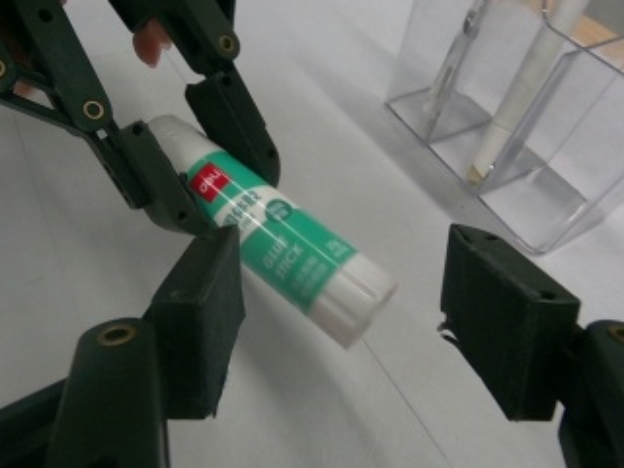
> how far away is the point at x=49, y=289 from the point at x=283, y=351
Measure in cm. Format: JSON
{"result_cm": 9.6}
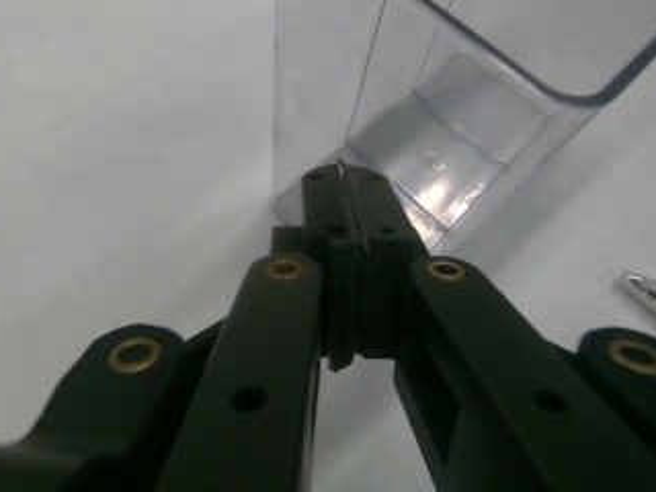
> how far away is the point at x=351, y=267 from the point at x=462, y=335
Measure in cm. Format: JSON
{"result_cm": 2.9}
